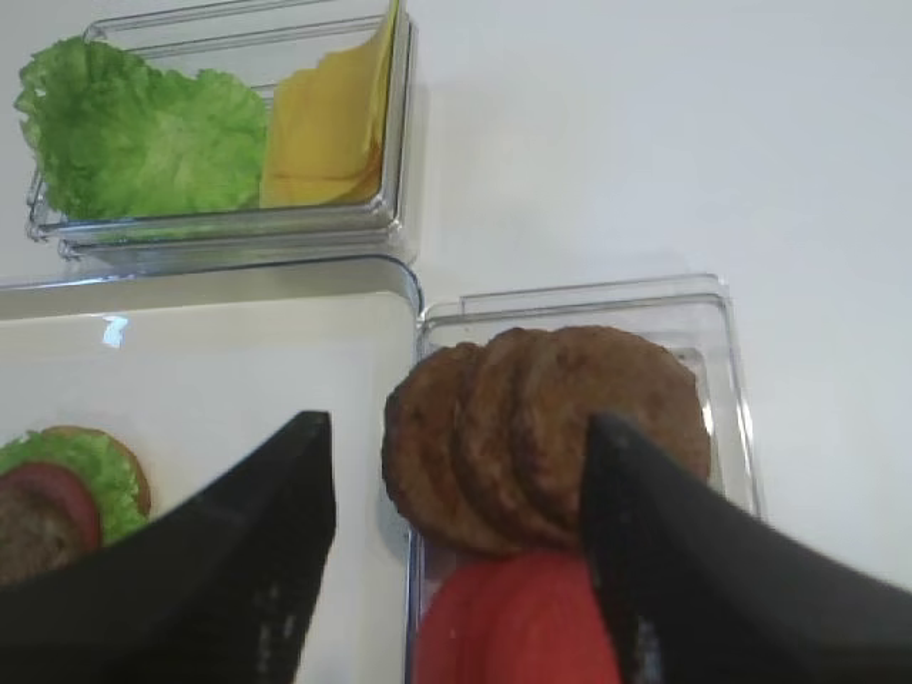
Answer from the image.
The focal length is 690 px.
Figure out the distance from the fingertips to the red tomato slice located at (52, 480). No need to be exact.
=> 30 centimetres away.
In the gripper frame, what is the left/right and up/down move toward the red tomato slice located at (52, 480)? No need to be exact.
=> Move the gripper 19 centimetres left and 13 centimetres down.
